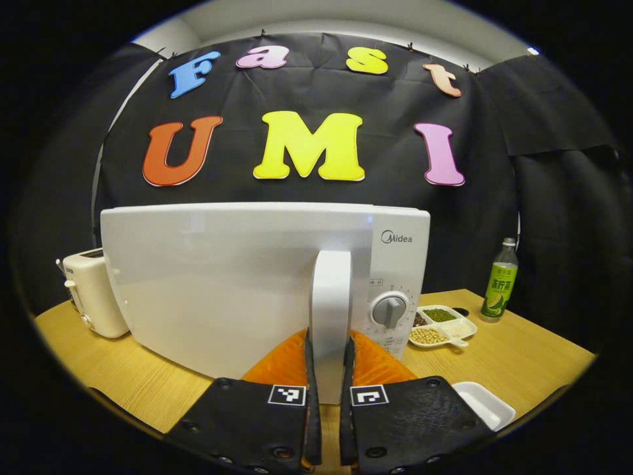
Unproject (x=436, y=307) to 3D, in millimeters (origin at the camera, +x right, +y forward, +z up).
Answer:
(277, 411, -186)

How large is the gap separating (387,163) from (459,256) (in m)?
0.438

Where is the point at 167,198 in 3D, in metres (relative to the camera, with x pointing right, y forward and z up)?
(-0.492, 0.555, 0.143)

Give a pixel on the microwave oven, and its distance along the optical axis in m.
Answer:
(242, 276), 0.131 m

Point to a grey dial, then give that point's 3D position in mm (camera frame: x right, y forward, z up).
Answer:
[389,309], at (74, 195, -84)

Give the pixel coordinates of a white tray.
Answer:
(484,404)

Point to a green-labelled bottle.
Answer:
[501, 282]

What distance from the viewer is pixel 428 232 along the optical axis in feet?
0.618

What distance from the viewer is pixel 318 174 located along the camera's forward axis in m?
0.598

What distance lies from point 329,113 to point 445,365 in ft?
2.629

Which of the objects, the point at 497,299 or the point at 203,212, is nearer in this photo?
the point at 203,212

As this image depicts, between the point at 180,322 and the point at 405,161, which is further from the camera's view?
the point at 405,161

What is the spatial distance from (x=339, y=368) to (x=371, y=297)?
10.6cm

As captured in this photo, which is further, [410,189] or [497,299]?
[410,189]

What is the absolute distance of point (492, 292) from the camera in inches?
12.13

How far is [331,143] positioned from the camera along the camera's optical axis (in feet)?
1.955

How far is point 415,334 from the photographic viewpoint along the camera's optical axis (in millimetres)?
307

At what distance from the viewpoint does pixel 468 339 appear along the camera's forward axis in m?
0.265

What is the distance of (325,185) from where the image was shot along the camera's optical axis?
1.962 feet

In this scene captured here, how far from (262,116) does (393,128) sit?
1.461ft

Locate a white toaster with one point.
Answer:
(90, 293)

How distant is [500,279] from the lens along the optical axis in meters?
0.292
